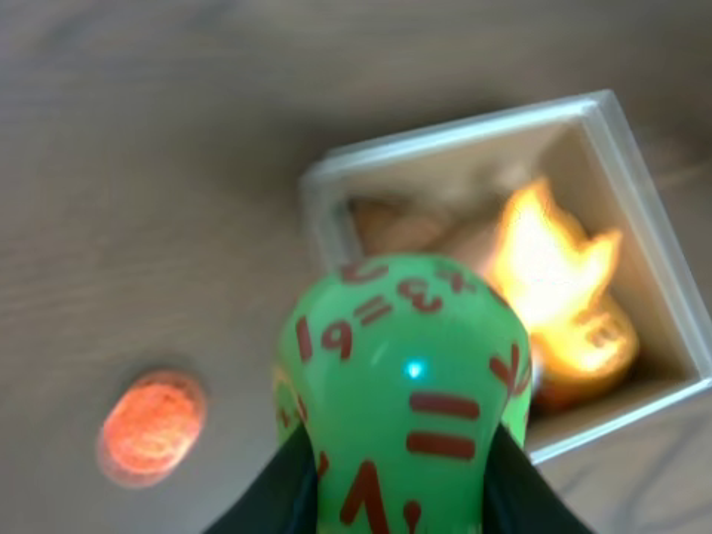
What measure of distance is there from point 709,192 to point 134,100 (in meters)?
0.48

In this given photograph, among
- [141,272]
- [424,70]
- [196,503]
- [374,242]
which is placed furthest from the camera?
[424,70]

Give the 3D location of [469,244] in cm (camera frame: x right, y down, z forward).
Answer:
(6.9, -1.4, 28.6)

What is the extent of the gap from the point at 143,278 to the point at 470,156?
239 millimetres

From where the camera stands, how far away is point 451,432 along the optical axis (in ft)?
0.23

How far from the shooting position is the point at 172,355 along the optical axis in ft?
1.09

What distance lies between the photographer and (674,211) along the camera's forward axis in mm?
394

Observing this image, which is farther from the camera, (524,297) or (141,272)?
(141,272)

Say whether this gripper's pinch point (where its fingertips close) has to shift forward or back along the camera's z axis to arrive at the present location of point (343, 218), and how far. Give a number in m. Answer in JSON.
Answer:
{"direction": "forward", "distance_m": 0.205}

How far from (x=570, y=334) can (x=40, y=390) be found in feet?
1.10

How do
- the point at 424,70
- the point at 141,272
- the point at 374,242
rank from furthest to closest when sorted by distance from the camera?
the point at 424,70, the point at 141,272, the point at 374,242

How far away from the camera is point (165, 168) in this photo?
36.1cm

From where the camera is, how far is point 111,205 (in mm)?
352

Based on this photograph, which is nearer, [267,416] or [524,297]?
[524,297]

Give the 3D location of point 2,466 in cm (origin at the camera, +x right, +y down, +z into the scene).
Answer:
(-21.5, 12.2, 30.8)

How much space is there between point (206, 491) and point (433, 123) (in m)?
0.32

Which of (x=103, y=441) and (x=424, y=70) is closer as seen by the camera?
(x=103, y=441)

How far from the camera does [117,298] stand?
1.107 feet

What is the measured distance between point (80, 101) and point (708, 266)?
0.52m

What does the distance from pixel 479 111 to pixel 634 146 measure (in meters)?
0.14

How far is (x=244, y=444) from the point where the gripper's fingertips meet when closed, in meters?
0.26

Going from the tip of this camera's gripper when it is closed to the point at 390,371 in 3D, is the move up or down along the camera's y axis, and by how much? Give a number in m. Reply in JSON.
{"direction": "up", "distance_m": 0.017}

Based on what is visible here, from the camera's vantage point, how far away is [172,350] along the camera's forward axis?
1.092 ft

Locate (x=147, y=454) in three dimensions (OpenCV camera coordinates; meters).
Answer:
(-0.123, 0.111, 0.293)

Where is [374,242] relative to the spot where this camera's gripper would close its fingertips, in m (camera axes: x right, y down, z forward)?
(0.005, -0.048, 0.195)

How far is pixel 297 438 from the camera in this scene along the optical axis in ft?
0.27

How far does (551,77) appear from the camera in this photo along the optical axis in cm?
41.3
